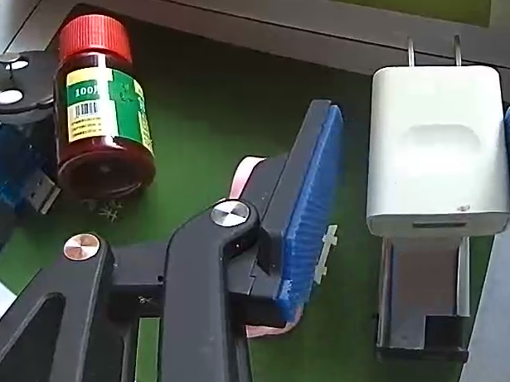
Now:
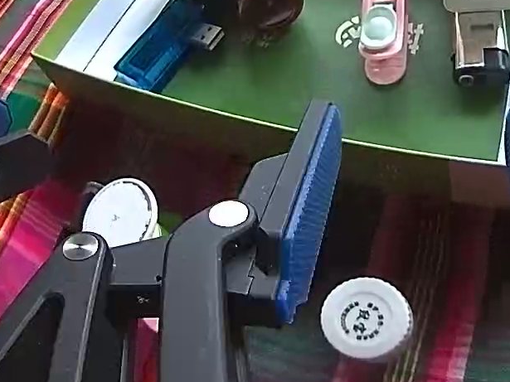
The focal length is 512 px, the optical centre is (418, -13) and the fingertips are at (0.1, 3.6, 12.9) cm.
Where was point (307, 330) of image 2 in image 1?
out of view
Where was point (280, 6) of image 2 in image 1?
[121, 175]
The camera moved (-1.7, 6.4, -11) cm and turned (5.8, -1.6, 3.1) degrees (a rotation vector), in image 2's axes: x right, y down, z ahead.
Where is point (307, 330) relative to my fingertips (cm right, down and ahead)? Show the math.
Same point in image 1: out of view, so can't triangulate
Depth ~ 13.9 cm
Right of the camera ~ -3.7 cm
Down from the camera ~ 11.4 cm
Offset = (right, down, depth) - fingertips = (-3.7, 11.4, 13.9) - (0.1, 3.6, 12.9) = (-3.8, 7.8, 1.0) cm
Between the fingers? no
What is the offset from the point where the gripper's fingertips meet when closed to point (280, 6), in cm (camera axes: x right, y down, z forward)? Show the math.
Same point in image 1: (121, 175)
Lens distortion: too large to triangulate
Depth ~ 23.2 cm
Right of the camera ~ -6.4 cm
Down from the camera ~ 0.9 cm
Offset = (right, down, depth) - fingertips = (-6.4, 0.9, 23.2) - (0.1, 3.6, 12.9) = (-6.5, -2.7, 10.3) cm
Between the fingers? no
